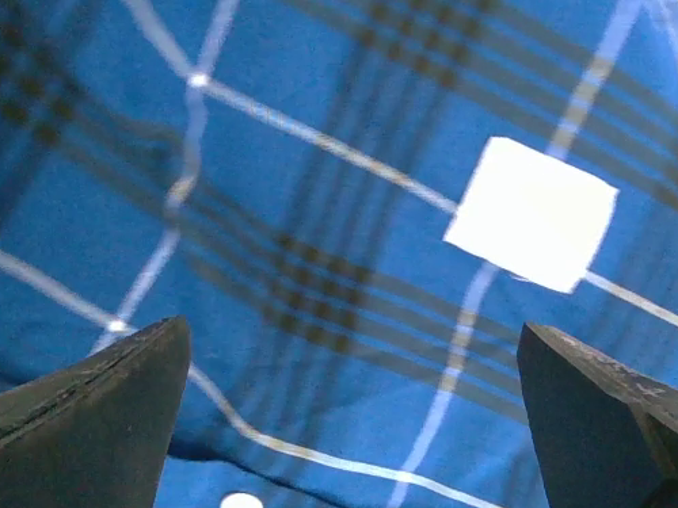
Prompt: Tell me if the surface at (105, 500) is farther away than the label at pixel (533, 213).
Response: no

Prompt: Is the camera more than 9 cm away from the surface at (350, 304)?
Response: yes

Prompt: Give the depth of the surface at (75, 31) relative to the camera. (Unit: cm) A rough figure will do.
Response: about 17 cm

